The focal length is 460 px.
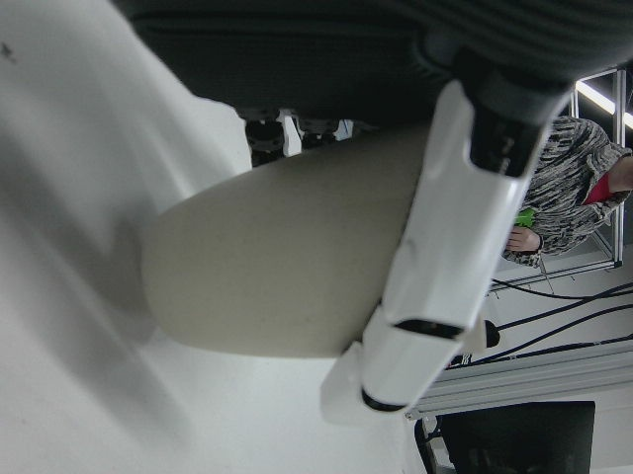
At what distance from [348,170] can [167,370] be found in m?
0.118

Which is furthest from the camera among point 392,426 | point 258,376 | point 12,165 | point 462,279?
point 392,426

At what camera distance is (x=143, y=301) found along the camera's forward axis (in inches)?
6.91

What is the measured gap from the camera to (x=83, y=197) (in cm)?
15.7

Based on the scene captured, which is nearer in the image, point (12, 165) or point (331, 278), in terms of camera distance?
point (331, 278)

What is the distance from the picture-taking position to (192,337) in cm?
13.7

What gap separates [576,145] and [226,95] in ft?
4.865

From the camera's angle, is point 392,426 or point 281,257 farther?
point 392,426

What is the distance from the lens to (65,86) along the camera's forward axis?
16.2 centimetres

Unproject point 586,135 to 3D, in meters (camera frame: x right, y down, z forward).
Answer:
(0.785, -0.292, 1.338)

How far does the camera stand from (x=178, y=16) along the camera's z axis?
7.4 cm

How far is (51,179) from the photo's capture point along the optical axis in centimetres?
14.6

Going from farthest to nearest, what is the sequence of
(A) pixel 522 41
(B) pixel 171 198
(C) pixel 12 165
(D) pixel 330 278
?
(B) pixel 171 198 > (C) pixel 12 165 > (D) pixel 330 278 > (A) pixel 522 41

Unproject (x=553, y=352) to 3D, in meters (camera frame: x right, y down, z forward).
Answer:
(0.332, 0.165, 0.645)

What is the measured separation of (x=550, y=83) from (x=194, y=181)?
197 millimetres

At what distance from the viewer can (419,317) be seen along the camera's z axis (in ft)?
0.285

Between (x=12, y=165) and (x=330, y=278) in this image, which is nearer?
(x=330, y=278)

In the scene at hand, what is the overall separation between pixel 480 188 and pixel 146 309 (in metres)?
0.142

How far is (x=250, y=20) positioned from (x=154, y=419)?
145 millimetres

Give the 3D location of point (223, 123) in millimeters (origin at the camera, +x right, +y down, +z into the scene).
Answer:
(-61, -71, 292)

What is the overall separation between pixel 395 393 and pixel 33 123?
0.442 ft

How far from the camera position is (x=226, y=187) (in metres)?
0.131

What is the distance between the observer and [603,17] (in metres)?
0.055
